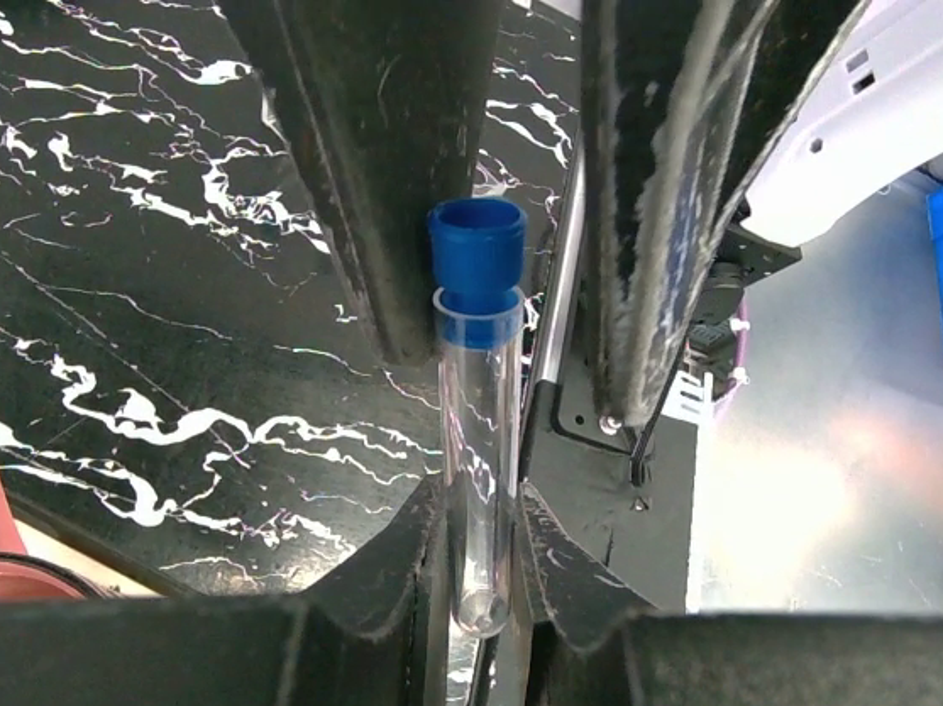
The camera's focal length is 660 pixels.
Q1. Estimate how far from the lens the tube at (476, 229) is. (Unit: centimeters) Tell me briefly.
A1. The tube at (476, 229) has a depth from the camera of 8.3 centimeters.

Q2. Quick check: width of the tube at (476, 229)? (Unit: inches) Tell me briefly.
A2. In reality, the tube at (476, 229) is 0.5 inches wide.

